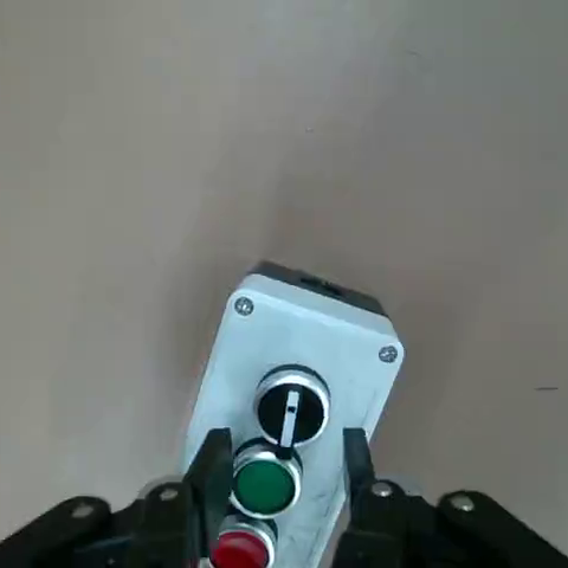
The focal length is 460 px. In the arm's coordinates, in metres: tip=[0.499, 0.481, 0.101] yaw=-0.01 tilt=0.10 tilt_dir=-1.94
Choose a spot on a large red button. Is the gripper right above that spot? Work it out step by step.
Large red button: at (238, 549)
Where the gripper would land: (292, 433)
Offset right in the image: about -0.022 m
Offset up in the image: about -0.048 m
Image right, in the arm's axes = (cos(yaw), sin(yaw)) = (cos(-0.01), sin(-0.01)) = (1.000, -0.010)
Image up, in the arm's axes = (-sin(yaw), cos(yaw)) = (0.010, 1.000)
Move = offset right * image right + offset up * image up = -0.022 * (1.000, -0.010) + (-0.048) * (0.010, 1.000) = (-0.022, -0.048) m
Target = tip + move = (0.499, 0.481) + (-0.022, -0.048) = (0.477, 0.433) m
Length of the move = sqrt((-0.022)^2 + (-0.048)^2) = 0.053 m
Lined up (within 0.02 m)? 0.053 >= 0.02, so no
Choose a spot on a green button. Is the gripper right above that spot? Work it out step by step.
Green button: at (264, 485)
Where the gripper would land: (292, 433)
Offset right in the image: about -0.011 m
Offset up in the image: about -0.023 m
Image right, in the arm's axes = (cos(yaw), sin(yaw)) = (cos(-0.01), sin(-0.01)) = (1.000, -0.010)
Image up, in the arm's axes = (-sin(yaw), cos(yaw)) = (0.010, 1.000)
Move = offset right * image right + offset up * image up = -0.011 * (1.000, -0.010) + (-0.023) * (0.010, 1.000) = (-0.011, -0.023) m
Target = tip + move = (0.499, 0.481) + (-0.011, -0.023) = (0.488, 0.458) m
Length of the move = sqrt((-0.011)^2 + (-0.023)^2) = 0.025 m
Lined up (within 0.02 m)? 0.025 >= 0.02, so no
